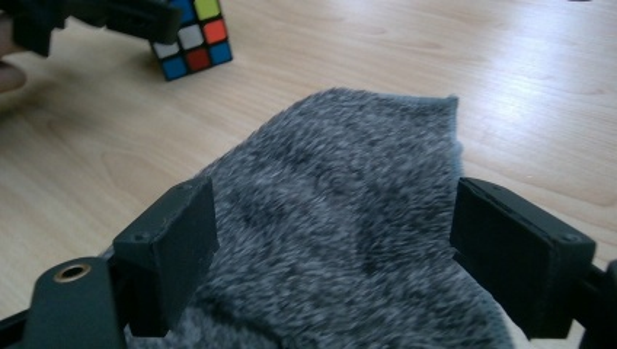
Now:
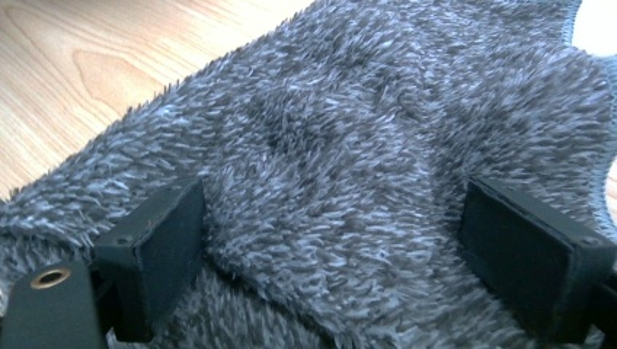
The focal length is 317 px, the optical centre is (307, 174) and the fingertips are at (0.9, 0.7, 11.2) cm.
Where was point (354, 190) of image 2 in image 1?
[296, 248]
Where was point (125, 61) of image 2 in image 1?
[141, 159]
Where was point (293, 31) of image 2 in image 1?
[259, 140]
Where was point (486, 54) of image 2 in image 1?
[396, 144]
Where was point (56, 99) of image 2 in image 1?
[91, 191]
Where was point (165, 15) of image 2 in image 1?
[168, 121]
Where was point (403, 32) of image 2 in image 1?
[333, 136]
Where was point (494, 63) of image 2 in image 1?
[400, 150]
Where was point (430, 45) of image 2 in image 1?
[355, 141]
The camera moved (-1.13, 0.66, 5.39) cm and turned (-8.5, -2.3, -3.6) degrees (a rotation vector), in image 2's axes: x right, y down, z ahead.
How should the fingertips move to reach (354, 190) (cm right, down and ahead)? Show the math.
Match in image 1: (296, 248)
Lens distortion: small
Without the rotation = (296, 248) rotated by (8.5, 2.3, 3.6) degrees = (306, 199)
Disparity in x = 306 - 354 = -48 px
Pixels from centre = 306 - 307 = -1 px
Depth = (focal length * move right - pixels from centre * move ahead) / disparity = (317 * (-1.13) - (-1) * 5.39) / (-48) = (-358.21 - (-5.39)) / (-48) = -352.82 / (-48) = 7.4 cm
Right of the camera = (x - centre x) * depth / focal length = (354 - 307) * 7.4 / 317 = 1.1 cm
Down from the camera = (y - centre y) * depth / focal length = (190 - 174) * 7.4 / 317 = 0.4 cm
Offset = (right, down, depth) - fingertips = (1.1, 0.4, 7.4) - (0.9, 0.7, 11.2) = (0.2, -0.3, -3.8) cm
Would the fingertips close on that exact spot? maybe
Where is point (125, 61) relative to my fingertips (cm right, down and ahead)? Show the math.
Match in image 1: (141, 159)
Lens distortion: small
Without the rotation = (141, 159) rotated by (8.5, 2.3, 3.6) degrees = (156, 102)
Disparity in y = 102 - 61 = 41 px
Pixels from centre = 102 - 174 = -72 px
Depth = (focal length * move down - pixels from centre * move ahead) / disparity = (317 * 0.66 - (-72) * 5.39) / 41 = (209.22 - (-388.08)) / 41 = 597.3 / 41 = 14.6 cm
Right of the camera = (x - centre x) * depth / focal length = (125 - 307) * 14.6 / 317 = -8.4 cm
Down from the camera = (y - centre y) * depth / focal length = (61 - 174) * 14.6 / 317 = -5.2 cm
Offset = (right, down, depth) - fingertips = (-8.4, -5.2, 14.6) - (0.9, 0.7, 11.2) = (-9.3, -5.9, 3.4) cm
Would the fingertips close on that exact spot? no
